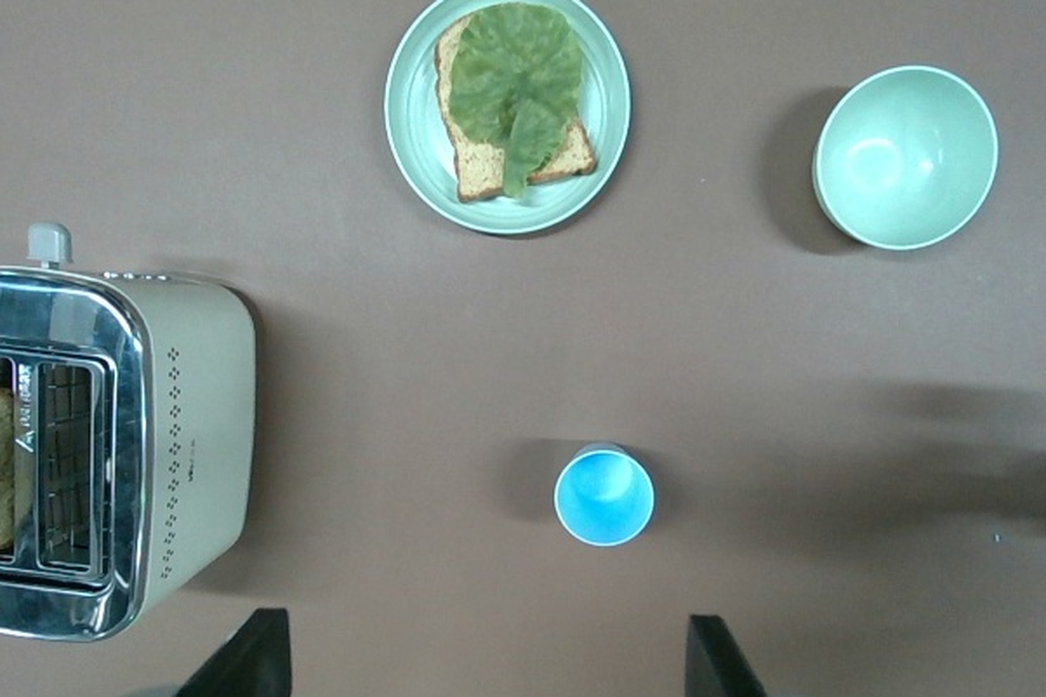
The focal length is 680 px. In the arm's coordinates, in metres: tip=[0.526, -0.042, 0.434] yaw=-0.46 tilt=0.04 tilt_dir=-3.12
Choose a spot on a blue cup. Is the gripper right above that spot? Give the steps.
Blue cup: at (602, 492)
Going straight down, the gripper lands at: (539, 413)
Offset right in the image ≈ 0.055 m
Offset up in the image ≈ -0.069 m
Image right, in the arm's axes = (cos(yaw), sin(yaw)) = (cos(-0.46), sin(-0.46)) = (0.896, -0.444)
Image up, in the arm's axes = (-sin(yaw), cos(yaw)) = (0.444, 0.896)
Move = offset right × image right + offset up × image up = 0.055 × (0.896, -0.444) + (-0.069) × (0.444, 0.896) = (0.019, -0.086) m
New position = tip + move = (0.526, -0.042) + (0.019, -0.086) = (0.545, -0.128) m
Length of the move = √(0.019² + (-0.086)²) = 0.088 m
Lined up (within 0.02 m)? 0.088 ≥ 0.02, so no
